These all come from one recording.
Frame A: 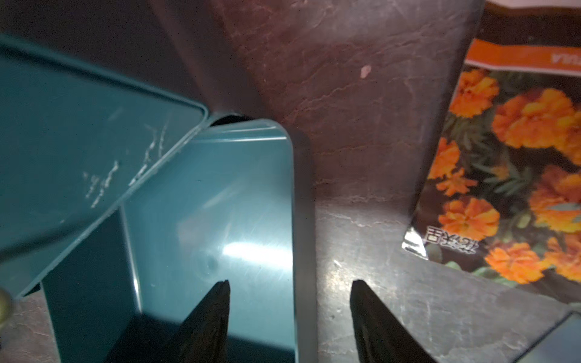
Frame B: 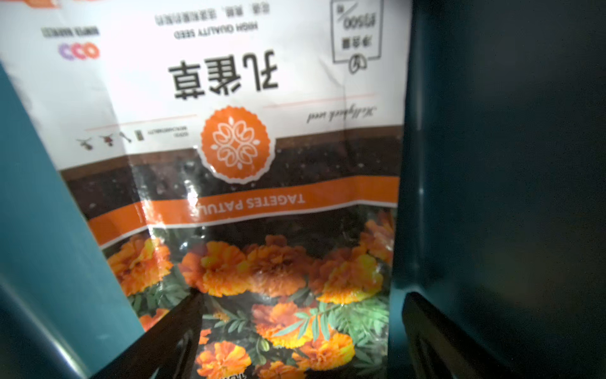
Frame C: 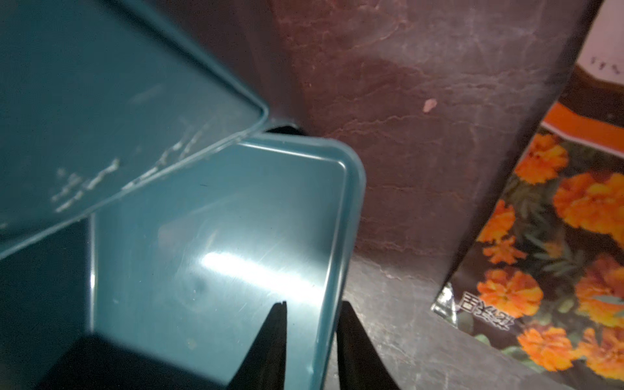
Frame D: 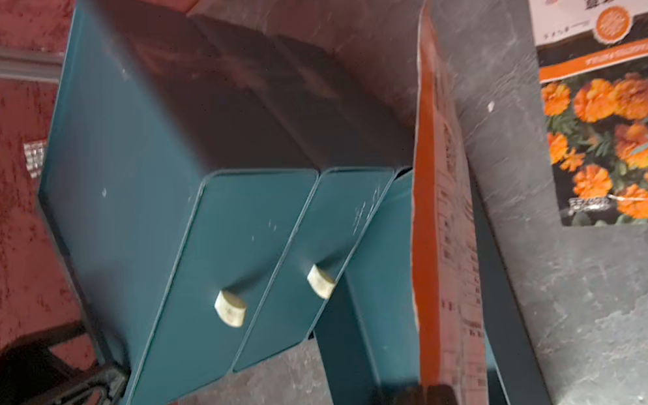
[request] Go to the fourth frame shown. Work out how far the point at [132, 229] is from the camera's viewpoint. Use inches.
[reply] 12.1in
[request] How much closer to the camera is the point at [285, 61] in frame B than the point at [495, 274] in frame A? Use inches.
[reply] 2.0in
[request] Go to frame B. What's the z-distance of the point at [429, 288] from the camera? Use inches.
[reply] 3.7in
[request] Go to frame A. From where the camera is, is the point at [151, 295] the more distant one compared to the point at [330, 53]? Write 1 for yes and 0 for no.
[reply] 1
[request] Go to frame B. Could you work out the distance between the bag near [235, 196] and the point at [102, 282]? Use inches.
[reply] 2.9in
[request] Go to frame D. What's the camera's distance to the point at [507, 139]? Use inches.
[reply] 13.1in
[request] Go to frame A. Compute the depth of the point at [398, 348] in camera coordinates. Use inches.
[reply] 2.3in
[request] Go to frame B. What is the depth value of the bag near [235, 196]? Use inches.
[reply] 3.1in
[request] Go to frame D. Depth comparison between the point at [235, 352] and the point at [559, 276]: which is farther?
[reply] the point at [235, 352]
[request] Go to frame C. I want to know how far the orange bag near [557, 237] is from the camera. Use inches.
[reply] 4.2in
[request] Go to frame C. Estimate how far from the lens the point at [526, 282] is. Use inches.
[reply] 4.4in
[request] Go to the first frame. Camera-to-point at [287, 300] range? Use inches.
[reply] 6.2in
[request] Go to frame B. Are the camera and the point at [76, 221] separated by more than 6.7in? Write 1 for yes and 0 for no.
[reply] 0
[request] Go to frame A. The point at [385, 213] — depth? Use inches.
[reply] 5.2in
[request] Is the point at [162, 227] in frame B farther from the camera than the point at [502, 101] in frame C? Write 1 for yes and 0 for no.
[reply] 0
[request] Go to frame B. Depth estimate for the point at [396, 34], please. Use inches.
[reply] 2.6in
